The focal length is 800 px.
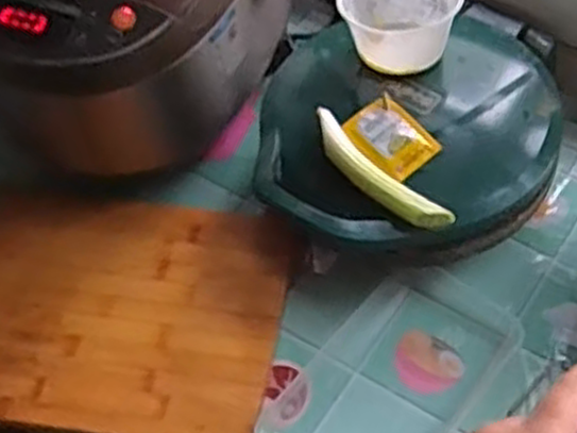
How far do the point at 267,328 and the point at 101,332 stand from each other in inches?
6.04

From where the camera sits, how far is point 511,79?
2.527ft

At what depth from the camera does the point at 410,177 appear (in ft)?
2.32

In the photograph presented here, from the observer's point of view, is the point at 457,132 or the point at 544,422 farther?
the point at 457,132

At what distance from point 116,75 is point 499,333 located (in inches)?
16.38

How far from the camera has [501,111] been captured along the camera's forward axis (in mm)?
750

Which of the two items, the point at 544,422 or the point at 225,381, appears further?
the point at 225,381

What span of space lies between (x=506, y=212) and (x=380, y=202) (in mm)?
112

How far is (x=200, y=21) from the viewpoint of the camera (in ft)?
2.36

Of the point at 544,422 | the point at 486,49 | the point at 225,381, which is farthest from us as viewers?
the point at 486,49

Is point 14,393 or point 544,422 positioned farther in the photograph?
point 14,393

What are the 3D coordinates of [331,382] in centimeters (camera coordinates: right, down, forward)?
(3.8, 15.1, 72.3)

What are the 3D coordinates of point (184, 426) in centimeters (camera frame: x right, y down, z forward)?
(-9.0, 18.2, 70.0)

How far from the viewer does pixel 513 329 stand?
2.430 feet

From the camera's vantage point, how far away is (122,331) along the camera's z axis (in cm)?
75.9

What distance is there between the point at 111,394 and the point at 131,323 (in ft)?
0.23

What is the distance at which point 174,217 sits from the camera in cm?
82.8

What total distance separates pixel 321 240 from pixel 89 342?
9.22 inches

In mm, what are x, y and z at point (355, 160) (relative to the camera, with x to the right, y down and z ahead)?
(59, -49, 704)

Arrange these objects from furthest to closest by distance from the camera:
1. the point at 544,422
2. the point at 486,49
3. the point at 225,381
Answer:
the point at 486,49 > the point at 225,381 > the point at 544,422

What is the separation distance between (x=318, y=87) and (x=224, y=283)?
210 millimetres

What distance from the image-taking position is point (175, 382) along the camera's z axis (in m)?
0.72

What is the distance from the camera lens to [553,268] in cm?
76.3
